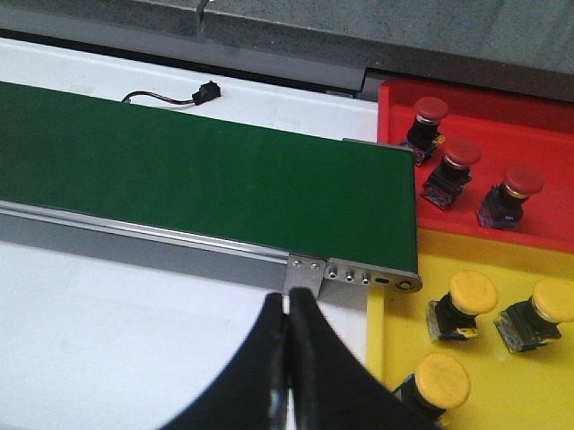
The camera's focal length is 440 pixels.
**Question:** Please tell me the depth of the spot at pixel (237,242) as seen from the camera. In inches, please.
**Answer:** About 15 in.

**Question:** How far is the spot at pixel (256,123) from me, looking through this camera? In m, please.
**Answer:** About 0.58 m.

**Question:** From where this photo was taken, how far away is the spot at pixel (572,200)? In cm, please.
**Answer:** About 53 cm.

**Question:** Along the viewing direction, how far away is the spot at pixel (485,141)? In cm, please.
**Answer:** About 58 cm.

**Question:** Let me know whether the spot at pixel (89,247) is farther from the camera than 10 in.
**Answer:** Yep.

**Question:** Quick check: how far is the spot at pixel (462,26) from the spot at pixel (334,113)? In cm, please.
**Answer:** About 20 cm.

